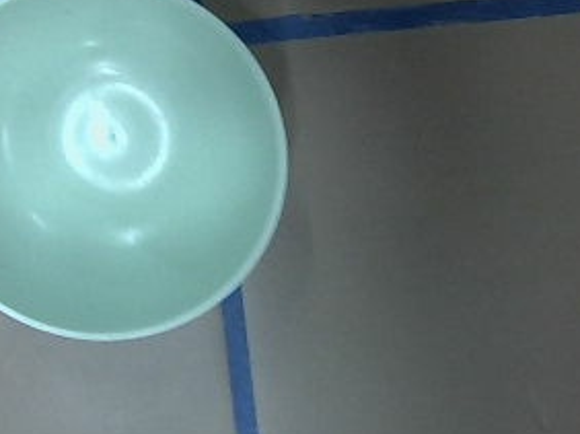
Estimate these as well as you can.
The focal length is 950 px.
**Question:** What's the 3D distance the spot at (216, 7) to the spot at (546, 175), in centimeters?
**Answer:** 16.7

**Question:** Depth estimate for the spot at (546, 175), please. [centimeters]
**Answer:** 43.3

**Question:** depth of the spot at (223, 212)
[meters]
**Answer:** 0.397

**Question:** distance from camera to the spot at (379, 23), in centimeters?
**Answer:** 40.8

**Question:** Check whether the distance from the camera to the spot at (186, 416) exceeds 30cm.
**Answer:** Yes.

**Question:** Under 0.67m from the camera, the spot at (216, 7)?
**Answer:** Yes.

